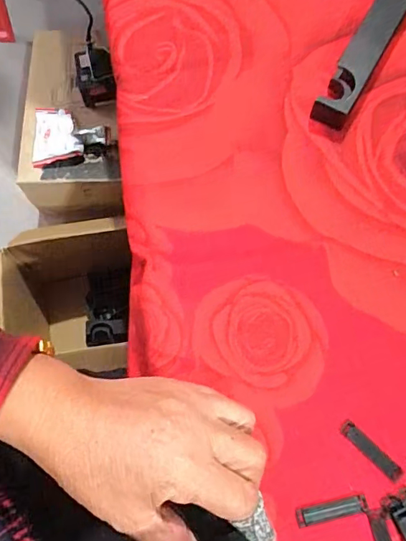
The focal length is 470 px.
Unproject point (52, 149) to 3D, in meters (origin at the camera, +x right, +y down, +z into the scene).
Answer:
(-0.245, -0.197, 0.759)

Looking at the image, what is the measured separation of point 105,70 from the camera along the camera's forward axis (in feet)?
2.547

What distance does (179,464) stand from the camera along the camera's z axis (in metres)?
0.246

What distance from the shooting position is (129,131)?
0.416 m

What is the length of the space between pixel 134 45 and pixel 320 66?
0.177 metres

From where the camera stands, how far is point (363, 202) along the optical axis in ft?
1.252

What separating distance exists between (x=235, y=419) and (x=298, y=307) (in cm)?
10.3

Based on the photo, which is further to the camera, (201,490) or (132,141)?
(132,141)

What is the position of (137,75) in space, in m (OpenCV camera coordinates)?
(-0.061, -0.181, 0.432)

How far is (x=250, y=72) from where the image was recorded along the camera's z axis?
16.97 inches

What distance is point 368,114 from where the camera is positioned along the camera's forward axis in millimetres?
410

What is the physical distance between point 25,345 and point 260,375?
0.519 ft

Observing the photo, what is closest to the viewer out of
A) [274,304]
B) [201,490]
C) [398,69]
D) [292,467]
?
[201,490]

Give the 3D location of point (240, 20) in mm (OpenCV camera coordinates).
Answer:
(36, -242, 449)

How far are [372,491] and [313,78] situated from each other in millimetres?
340

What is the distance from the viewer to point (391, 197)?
383 millimetres

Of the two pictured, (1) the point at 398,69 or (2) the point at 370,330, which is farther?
(1) the point at 398,69

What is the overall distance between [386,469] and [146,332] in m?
0.186

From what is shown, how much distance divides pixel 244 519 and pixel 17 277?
59.8cm

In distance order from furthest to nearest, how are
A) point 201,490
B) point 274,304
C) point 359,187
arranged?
point 359,187
point 274,304
point 201,490

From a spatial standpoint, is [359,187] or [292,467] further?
[359,187]

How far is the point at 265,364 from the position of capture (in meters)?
0.334

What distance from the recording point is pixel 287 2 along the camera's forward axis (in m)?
0.454
